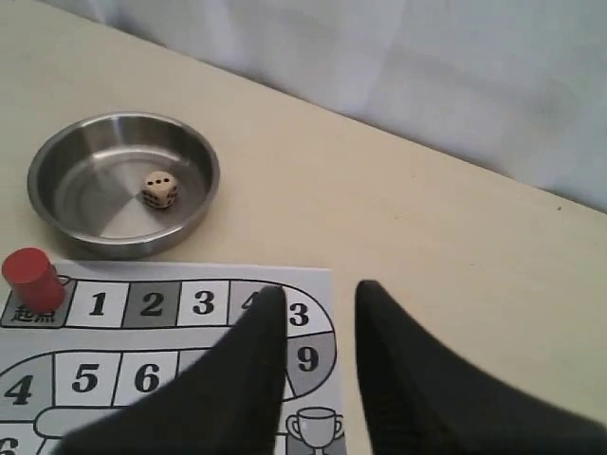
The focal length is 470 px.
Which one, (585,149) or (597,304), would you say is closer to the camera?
(597,304)

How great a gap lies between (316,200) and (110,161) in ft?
0.773

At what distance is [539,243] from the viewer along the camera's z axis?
552 millimetres

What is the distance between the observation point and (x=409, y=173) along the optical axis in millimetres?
593

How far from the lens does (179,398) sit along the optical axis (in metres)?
0.067

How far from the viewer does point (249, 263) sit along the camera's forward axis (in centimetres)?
47.3

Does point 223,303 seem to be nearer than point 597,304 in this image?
Yes

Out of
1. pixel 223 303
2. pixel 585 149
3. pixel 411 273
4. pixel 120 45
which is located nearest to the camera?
pixel 223 303

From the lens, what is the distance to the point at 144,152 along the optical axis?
1.779 ft

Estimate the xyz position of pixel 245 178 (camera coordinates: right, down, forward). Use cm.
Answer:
(-6.7, -3.5, 54.5)

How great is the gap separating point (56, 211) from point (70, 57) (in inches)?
10.80

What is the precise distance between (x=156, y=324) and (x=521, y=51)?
46.1 centimetres

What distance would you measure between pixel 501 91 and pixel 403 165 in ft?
0.459

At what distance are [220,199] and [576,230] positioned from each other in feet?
1.409

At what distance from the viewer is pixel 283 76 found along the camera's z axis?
2.141ft

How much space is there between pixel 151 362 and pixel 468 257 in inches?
13.54

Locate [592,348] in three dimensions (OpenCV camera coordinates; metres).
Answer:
(0.290, 0.140, 0.472)

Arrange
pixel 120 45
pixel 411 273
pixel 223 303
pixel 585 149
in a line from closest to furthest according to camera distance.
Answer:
pixel 223 303
pixel 411 273
pixel 585 149
pixel 120 45

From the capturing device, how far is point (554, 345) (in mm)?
467

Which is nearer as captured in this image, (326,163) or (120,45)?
(326,163)

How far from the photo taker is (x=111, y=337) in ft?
1.334

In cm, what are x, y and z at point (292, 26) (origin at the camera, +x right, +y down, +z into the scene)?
(-1.3, -22.9, 58.9)

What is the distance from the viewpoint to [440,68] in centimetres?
55.4
